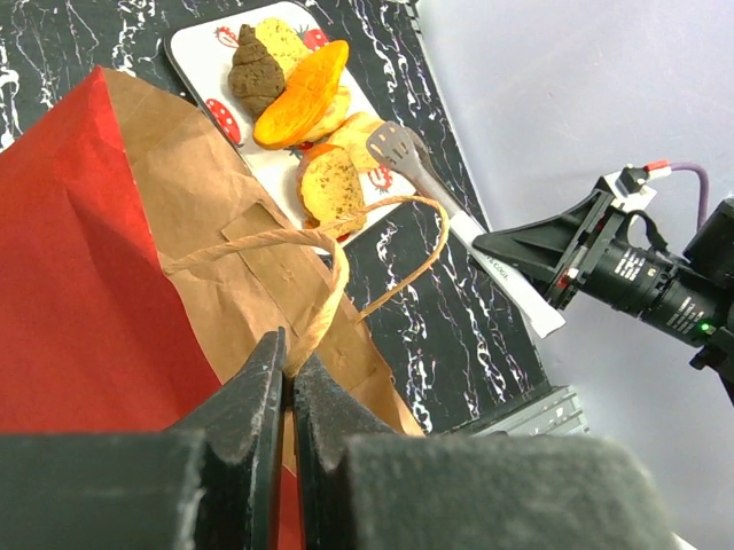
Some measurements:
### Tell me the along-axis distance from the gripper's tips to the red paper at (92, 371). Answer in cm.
About 2.7 cm.

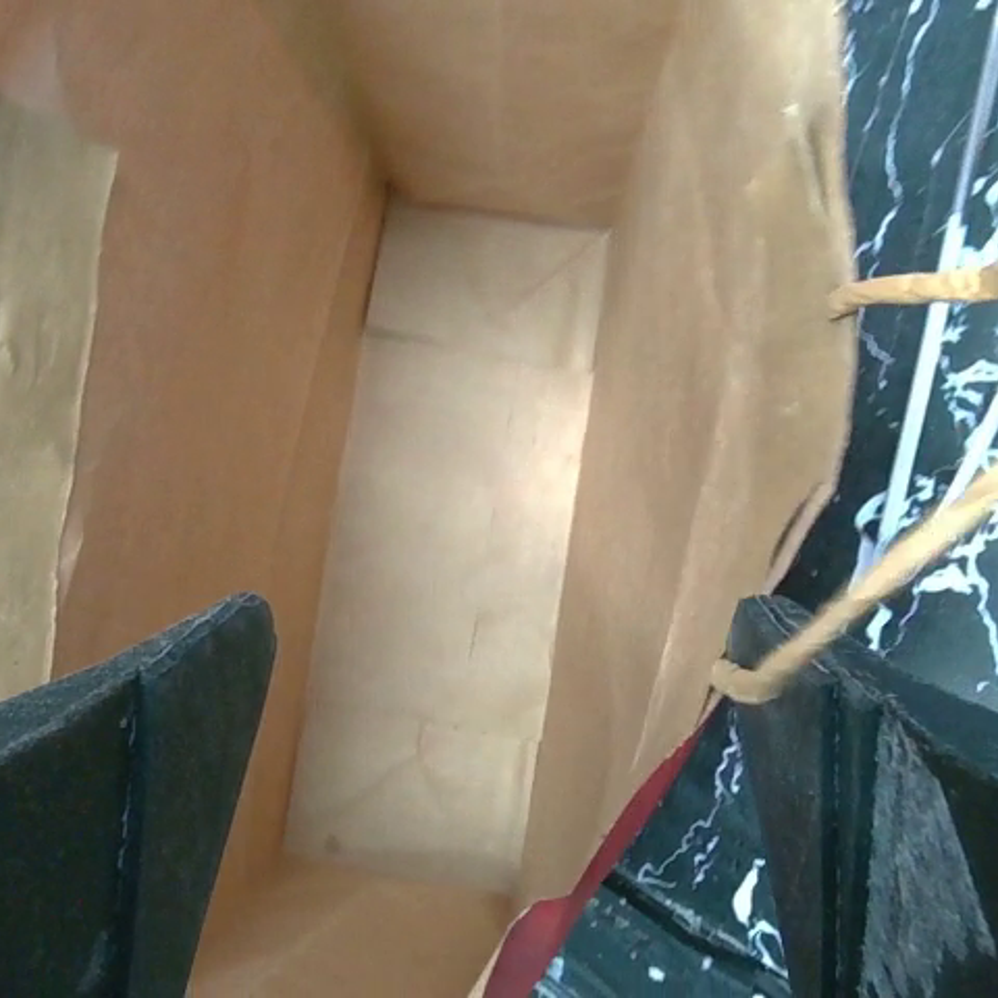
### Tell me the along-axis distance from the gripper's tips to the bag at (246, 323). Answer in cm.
About 13.5 cm.

